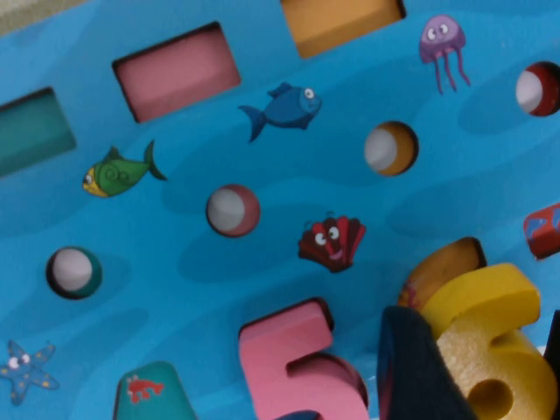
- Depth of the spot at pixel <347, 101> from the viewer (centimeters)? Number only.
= 12.2
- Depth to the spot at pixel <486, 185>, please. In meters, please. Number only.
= 0.126
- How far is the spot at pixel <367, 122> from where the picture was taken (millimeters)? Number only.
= 123
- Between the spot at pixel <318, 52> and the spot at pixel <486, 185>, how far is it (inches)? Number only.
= 2.0
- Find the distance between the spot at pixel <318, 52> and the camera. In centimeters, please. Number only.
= 12.4
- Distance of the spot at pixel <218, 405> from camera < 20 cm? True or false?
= true
